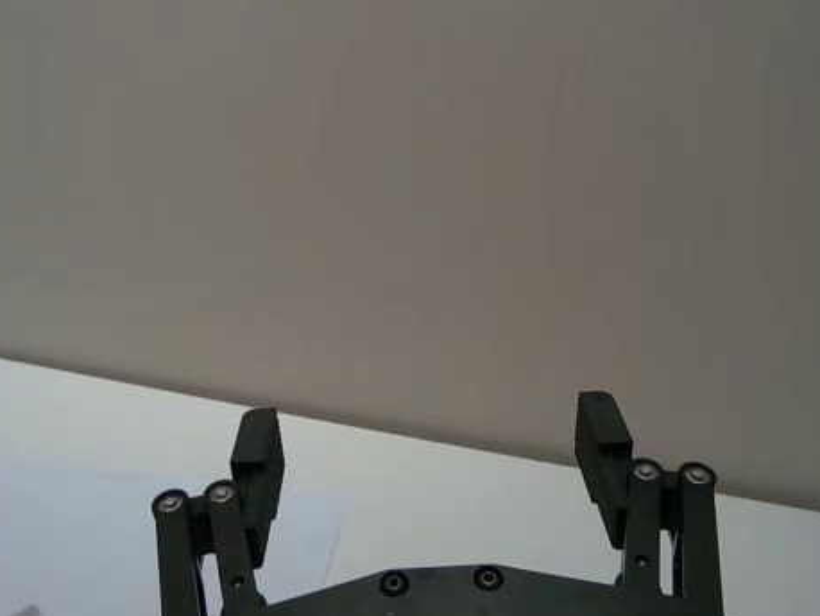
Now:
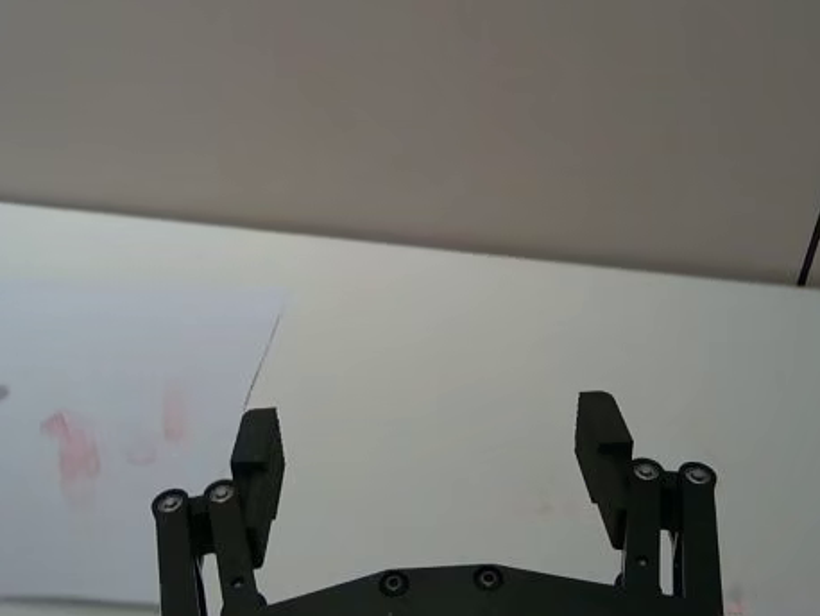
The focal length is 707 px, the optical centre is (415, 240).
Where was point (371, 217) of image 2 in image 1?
[434, 417]
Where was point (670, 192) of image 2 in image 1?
[757, 418]
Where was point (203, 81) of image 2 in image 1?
[274, 268]
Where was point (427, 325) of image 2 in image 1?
[497, 555]
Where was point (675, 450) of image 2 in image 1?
out of view
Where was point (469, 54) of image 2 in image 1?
[555, 266]
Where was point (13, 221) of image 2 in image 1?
[58, 391]
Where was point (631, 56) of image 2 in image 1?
[723, 281]
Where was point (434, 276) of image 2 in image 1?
[502, 492]
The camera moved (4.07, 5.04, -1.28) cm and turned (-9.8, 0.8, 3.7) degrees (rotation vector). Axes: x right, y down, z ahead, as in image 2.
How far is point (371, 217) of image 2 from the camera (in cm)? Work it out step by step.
Match in image 1: (434, 417)
Lens distortion: small
Without the rotation = (434, 417) rotated by (9.8, -0.8, -3.7) degrees = (431, 291)
Parallax in y = 291 - 217 = 74 px
Pixels from centre = 291 - 240 = 51 px
Depth = (focal length * move down - pixels from centre * move ahead) / parallax = (707 * 5.04 - 51 * (-1.28)) / 74 = (3563.28 - (-65.28)) / 74 = 3628.56 / 74 = 49.0 cm
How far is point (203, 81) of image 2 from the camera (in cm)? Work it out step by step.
Match in image 1: (274, 268)
Lens distortion: small
Without the rotation = (274, 268) rotated by (9.8, -0.8, -3.7) degrees = (261, 156)
Parallax in y = 156 - 81 = 75 px
Pixels from centre = 156 - 240 = -84 px
Depth = (focal length * move down - pixels from centre * move ahead) / parallax = (707 * 5.04 - (-84) * (-1.28)) / 75 = (3563.28 - 107.52) / 75 = 3455.76 / 75 = 46.1 cm
